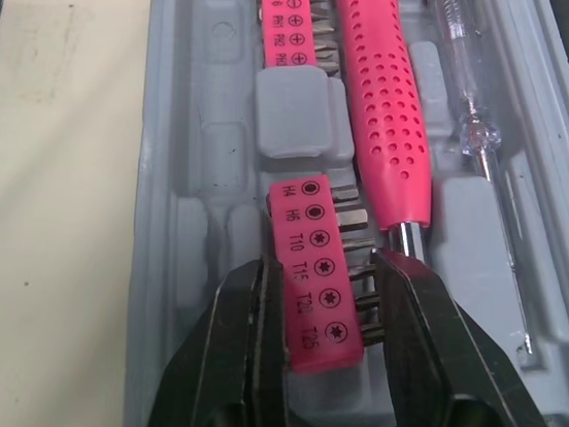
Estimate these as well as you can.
Input: What depth does the camera see the tester at column 476, row 128 at in cm?
Output: 12.5
Input: What depth does the camera see the point at column 340, row 97 at in cm?
Output: 12.5
Input: What depth does the camera see the bit strip at column 310, row 229 at in cm?
Output: 10.0
Input: What depth does the camera see the driver at column 379, row 97 at in cm?
Output: 11.9
Input: What depth does the camera see the point at column 421, row 167 at in cm?
Output: 11.2
Input: What depth does the camera see the point at column 280, row 303 at in cm?
Output: 7.8
Input: Which one's nearer, the point at column 297, row 347 or the point at column 533, row 96?
Output: point at column 297, row 347
